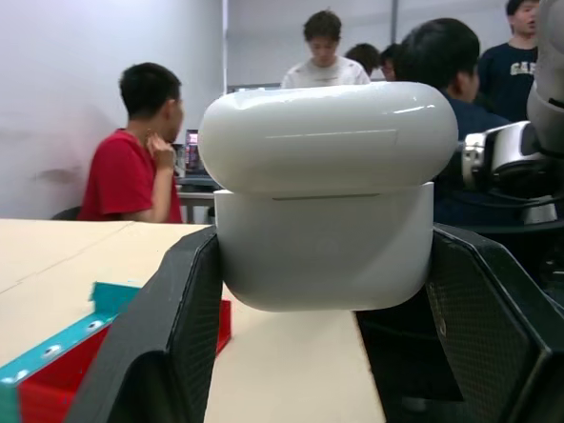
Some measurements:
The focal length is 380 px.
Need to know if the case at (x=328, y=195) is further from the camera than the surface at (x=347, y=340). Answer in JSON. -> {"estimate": false}
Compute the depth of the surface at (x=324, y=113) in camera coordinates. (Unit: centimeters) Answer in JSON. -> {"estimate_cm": 7.4}
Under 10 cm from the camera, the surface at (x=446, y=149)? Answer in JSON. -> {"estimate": true}
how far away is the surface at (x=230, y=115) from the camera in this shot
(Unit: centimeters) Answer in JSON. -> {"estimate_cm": 7.6}
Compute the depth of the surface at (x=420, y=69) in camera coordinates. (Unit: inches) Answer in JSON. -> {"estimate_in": 35.2}
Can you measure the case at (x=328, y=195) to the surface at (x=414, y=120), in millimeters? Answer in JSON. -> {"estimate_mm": 24}
